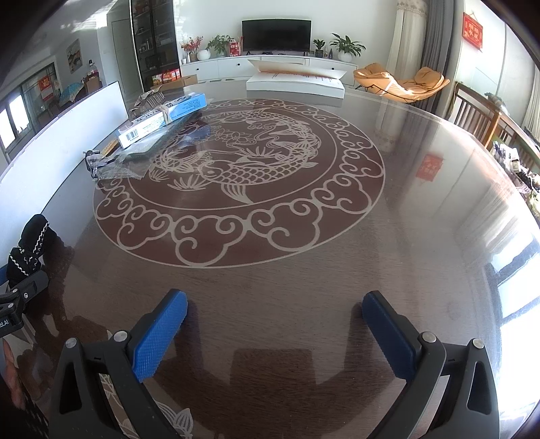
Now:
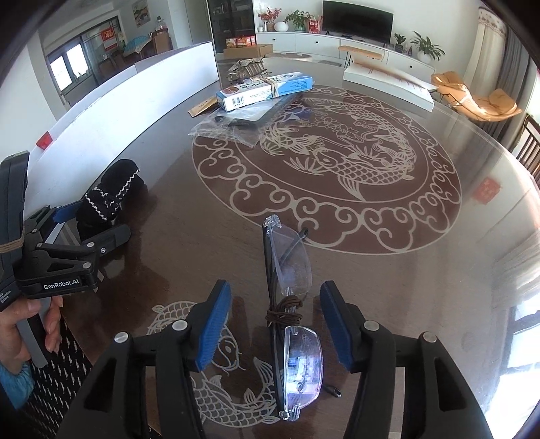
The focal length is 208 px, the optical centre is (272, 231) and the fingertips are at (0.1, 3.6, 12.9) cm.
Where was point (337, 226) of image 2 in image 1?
[218, 239]
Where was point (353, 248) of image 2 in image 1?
[239, 260]
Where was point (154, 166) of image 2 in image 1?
[67, 218]
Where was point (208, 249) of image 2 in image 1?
[100, 290]
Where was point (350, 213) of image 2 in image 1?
[233, 221]
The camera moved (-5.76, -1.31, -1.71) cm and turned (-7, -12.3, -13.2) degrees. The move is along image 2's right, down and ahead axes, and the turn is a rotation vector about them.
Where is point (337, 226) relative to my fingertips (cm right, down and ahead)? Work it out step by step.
Same point in image 1: (218, 239)
Lens distortion: small
With the camera's turn undone = (218, 239) rotated by (7, 12.3, 13.2) degrees = (266, 207)
Shift in x = 266 - 337 = -71 px
Pixels from centre = 266 - 272 = -6 px
Depth = (focal length × move right - pixels from centre × move ahead) / shift = (208 × (-5.76) - (-6) × (-1.71)) / (-71) = (-1198.08 - 10.26) / (-71) = -1208.34 / (-71) = 17.0 cm
Right of the camera ≈ 5.5 cm
Down from the camera ≈ -0.4 cm
Offset = (right, down, depth) - fingertips = (5.5, -0.4, 17.0) - (0.1, 3.6, 12.9) = (5.4, -4.0, 4.1) cm
Would the fingertips close on that exact spot? no
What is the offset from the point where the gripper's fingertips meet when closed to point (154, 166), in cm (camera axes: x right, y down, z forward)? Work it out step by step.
Same point in image 1: (67, 218)
Lens distortion: too large to triangulate
Depth by eye ≈ 21.9 cm
Right of the camera ≈ -14.6 cm
Down from the camera ≈ -8.0 cm
Offset = (right, down, depth) - fingertips = (-14.6, -8.0, 21.9) - (0.1, 3.6, 12.9) = (-14.7, -11.6, 9.0) cm
Would the fingertips close on that exact spot? no
